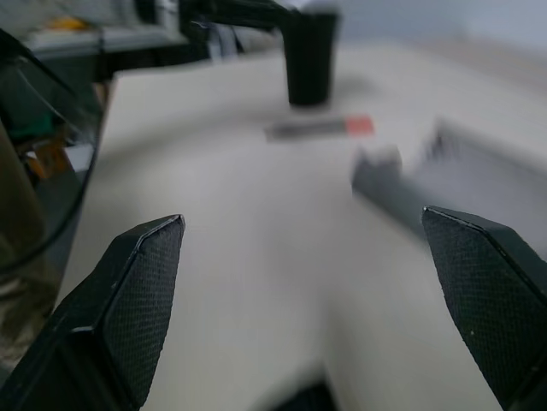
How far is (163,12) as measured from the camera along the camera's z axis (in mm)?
325

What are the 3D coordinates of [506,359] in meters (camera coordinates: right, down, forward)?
(0.047, 0.030, 0.066)

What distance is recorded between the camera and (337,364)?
6.68 inches

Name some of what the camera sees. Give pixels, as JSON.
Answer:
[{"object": "cup", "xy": [309, 53]}, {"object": "red-capped marker", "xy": [319, 128]}]

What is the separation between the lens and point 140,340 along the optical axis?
67mm

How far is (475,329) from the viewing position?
2.97 inches

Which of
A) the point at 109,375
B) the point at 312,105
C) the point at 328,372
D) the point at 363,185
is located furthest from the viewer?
the point at 312,105

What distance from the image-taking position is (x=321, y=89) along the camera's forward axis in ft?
1.435

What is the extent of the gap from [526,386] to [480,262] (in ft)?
0.079

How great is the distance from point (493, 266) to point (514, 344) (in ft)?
0.049

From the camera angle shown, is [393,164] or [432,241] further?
[393,164]

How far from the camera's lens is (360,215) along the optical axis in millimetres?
279

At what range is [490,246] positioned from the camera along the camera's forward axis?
2.76 inches

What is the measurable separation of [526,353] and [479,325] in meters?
0.013

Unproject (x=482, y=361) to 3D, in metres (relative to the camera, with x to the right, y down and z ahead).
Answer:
(0.047, 0.034, 0.073)

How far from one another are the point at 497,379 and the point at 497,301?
0.016 meters

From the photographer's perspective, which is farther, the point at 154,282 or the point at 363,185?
the point at 363,185

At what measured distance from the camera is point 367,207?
0.284m
